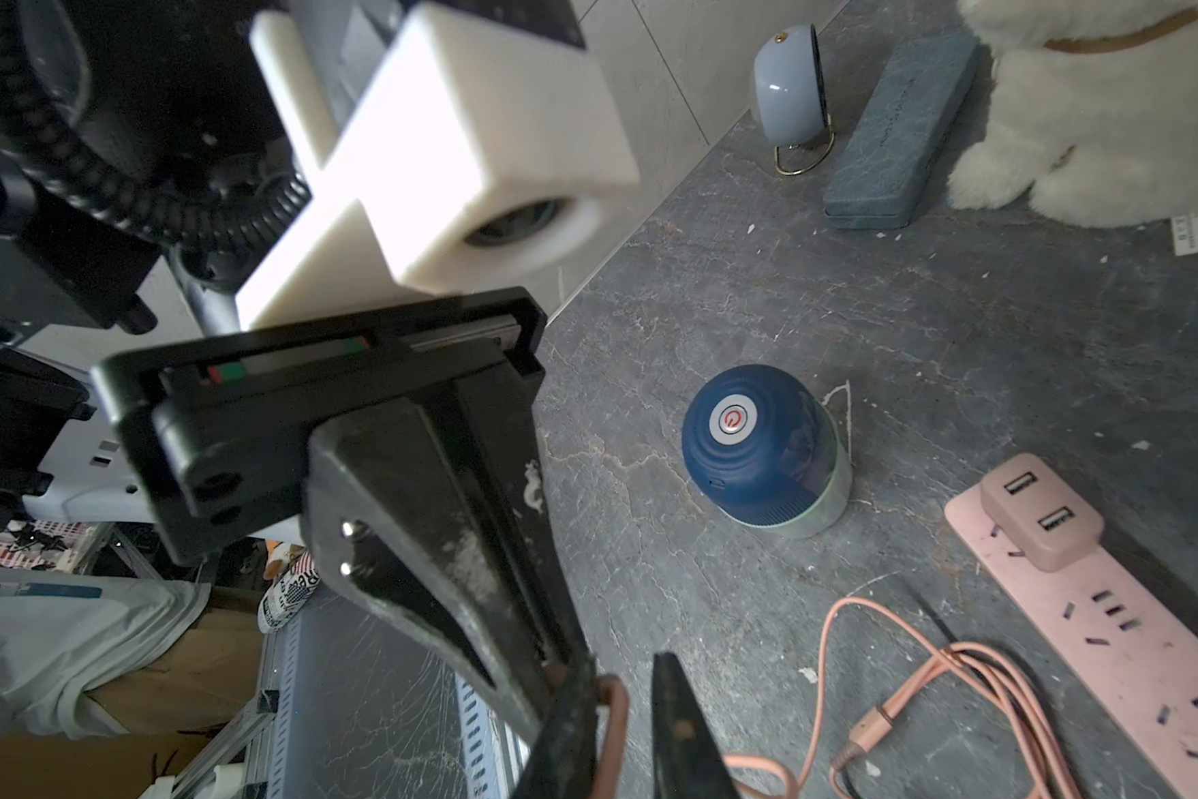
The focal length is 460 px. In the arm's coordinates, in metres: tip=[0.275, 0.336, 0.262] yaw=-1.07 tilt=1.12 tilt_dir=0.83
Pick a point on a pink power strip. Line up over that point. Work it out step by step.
Pink power strip: at (1156, 680)
Going straight down, the gripper lands at: (866, 701)
Gap right in the image ≈ 0.122 m
Gap up in the image ≈ 0.007 m
Image right, in the arm's axes = (cos(yaw), sin(yaw)) = (cos(-1.07), sin(-1.07)) = (0.480, -0.877)
Image up, in the arm's axes = (-sin(yaw), cos(yaw)) = (0.877, 0.480)
Move = gap right × image right + gap up × image up = 0.122 × (0.480, -0.877) + 0.007 × (0.877, 0.480) = (0.065, -0.104) m
Goal = tip + move = (0.275, 0.336) + (0.065, -0.104) = (0.340, 0.232) m
Length of the move = √(0.065² + (-0.104)²) = 0.123 m
Lined up before moving (within 0.02 m)? 0.123 ≥ 0.02, so no
